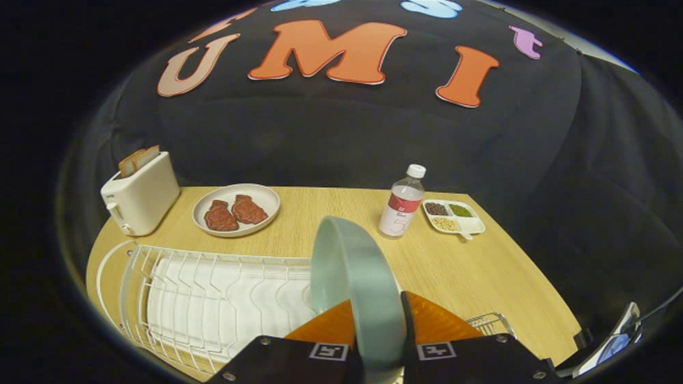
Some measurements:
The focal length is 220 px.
Query: Find the depth of the small white divided tray at (455, 218).
Result: 493 mm, roughly.
Query: Depth check: is the wooden table at (455, 271) in front of the pale green plate at (355, 285) from the camera's point of view?
Result: no
Query: Looking at this photo, what's the depth of the surface at (420, 134)?
Result: Looks like 542 mm.
Query: For this image, determine the depth of the surface at (232, 179).
Result: That's 579 mm.
Query: is the surface at (394, 319) behind the surface at (376, 144) depth-wise
Result: no
Query: Say how far the wooden table at (455, 271) is from the surface at (394, 319).
Result: They're about 350 mm apart.
Query: What distance is there between the surface at (531, 205) and the pale green plate at (355, 285)?
Result: Close to 959 mm.
